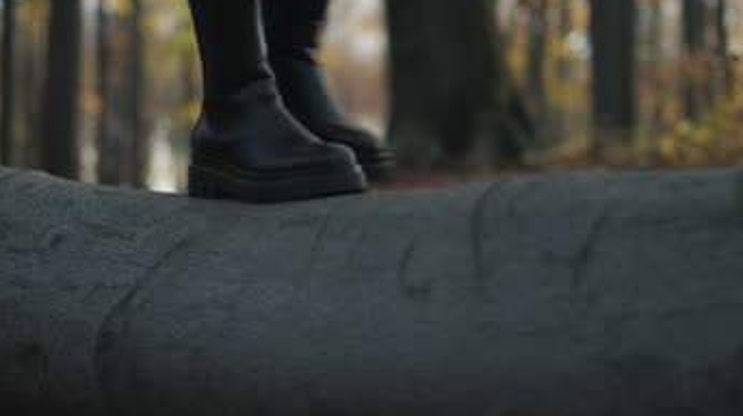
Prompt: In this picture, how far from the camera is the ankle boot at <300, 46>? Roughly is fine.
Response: around 2.74 m

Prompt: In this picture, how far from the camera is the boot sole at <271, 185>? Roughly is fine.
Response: around 2.31 m

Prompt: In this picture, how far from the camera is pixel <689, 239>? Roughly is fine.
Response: around 1.86 m

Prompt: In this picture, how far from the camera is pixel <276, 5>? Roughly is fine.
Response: around 2.71 m

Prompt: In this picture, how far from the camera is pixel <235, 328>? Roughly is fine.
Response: around 2.02 m

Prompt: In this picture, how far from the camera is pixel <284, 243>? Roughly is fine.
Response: around 2.09 m

